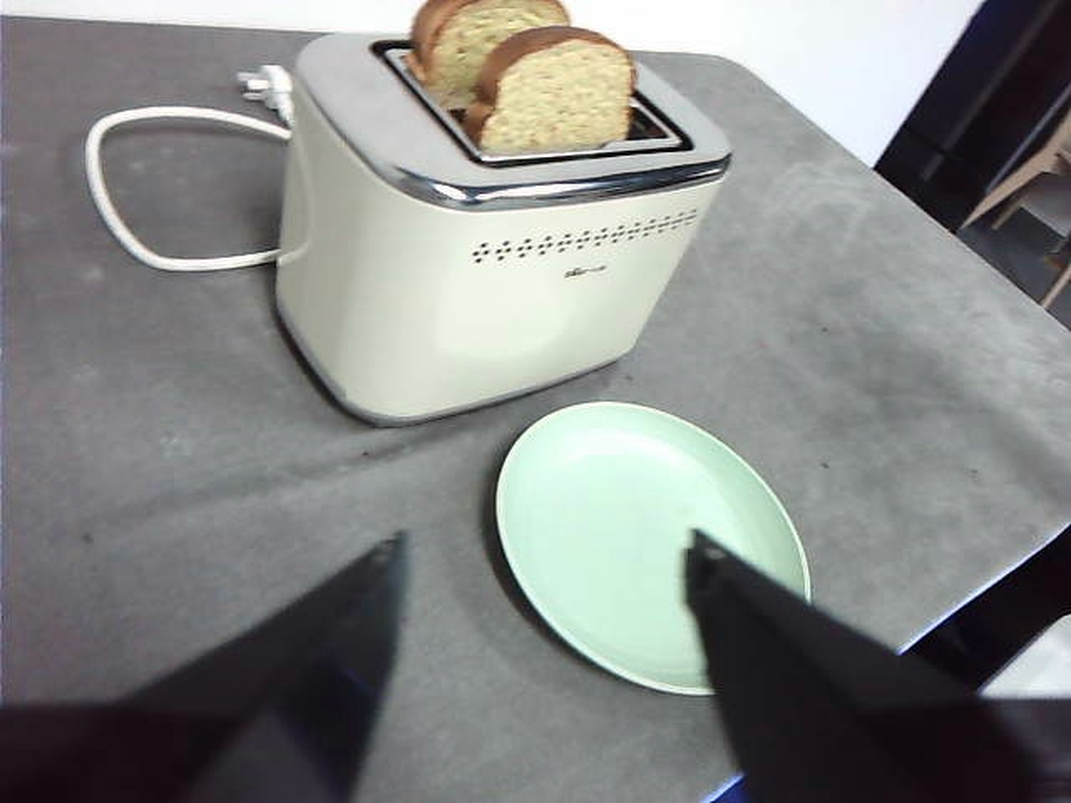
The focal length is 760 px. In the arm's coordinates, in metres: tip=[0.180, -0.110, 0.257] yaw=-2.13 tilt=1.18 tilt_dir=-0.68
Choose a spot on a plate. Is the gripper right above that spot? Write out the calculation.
Plate: pixel (646, 537)
Spot straight below the gripper: below the picture
Gap right in the picture ~ 0.139 m
Gap up in the picture ~ 0.205 m
Picture right, in the arm's axes = (cos(yaw), sin(yaw)) = (cos(-2.13), sin(-2.13)) = (-0.531, -0.848)
Picture up, in the arm's axes = (-sin(yaw), cos(yaw)) = (0.848, -0.531)
Move = gap right * picture right + gap up * picture up = 0.139 * (-0.531, -0.848) + 0.205 * (0.848, -0.531) = (0.100, -0.227) m
New position = tip + move = (0.180, -0.110) + (0.100, -0.227) = (0.280, -0.337) m
Length of the move = sqrt(0.100**2 + (-0.227)**2) = 0.248 m
Lined up (within 0.02 m)? 0.248 >= 0.02, so no
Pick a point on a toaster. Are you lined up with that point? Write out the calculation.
Toaster: pixel (484, 251)
Spot straight below the gripper: below the picture
Gap right in the picture ~ -0.003 m
Gap up in the picture ~ 0.250 m
Picture right, in the arm's axes = (cos(yaw), sin(yaw)) = (cos(-2.13), sin(-2.13)) = (-0.531, -0.848)
Picture up, in the arm's axes = (-sin(yaw), cos(yaw)) = (0.848, -0.531)
Move = gap right * picture right + gap up * picture up = -0.003 * (-0.531, -0.848) + 0.250 * (0.848, -0.531) = (0.214, -0.130) m
New position = tip + move = (0.180, -0.110) + (0.214, -0.130) = (0.394, -0.240) m
Length of the move = sqrt(0.214**2 + (-0.130)**2) = 0.250 m
Lined up (within 0.02 m)? 0.250 >= 0.02, so no
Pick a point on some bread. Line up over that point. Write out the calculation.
Bread: pixel (561, 92)
Spot straight below the gripper: below the picture
Gap right in the picture ~ 0.021 m
Gap up in the picture ~ 0.326 m
Picture right, in the arm's axes = (cos(yaw), sin(yaw)) = (cos(-2.13), sin(-2.13)) = (-0.531, -0.848)
Picture up, in the arm's axes = (-sin(yaw), cos(yaw)) = (0.848, -0.531)
Move = gap right * picture right + gap up * picture up = 0.021 * (-0.531, -0.848) + 0.326 * (0.848, -0.531) = (0.265, -0.191) m
New position = tip + move = (0.180, -0.110) + (0.265, -0.191) = (0.445, -0.301) m
Length of the move = sqrt(0.265**2 + (-0.191)**2) = 0.327 m
Lined up already (within 0.02 m)? 0.327 >= 0.02, so no
